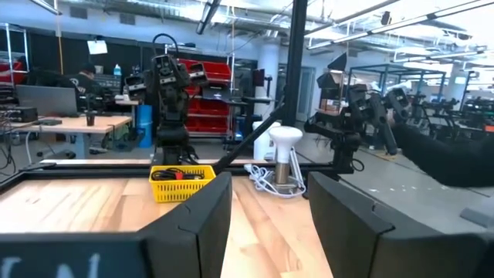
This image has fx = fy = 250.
1. Sideways distance, fingertips to the dark housing near 69,262?
3.5 centimeters to the left
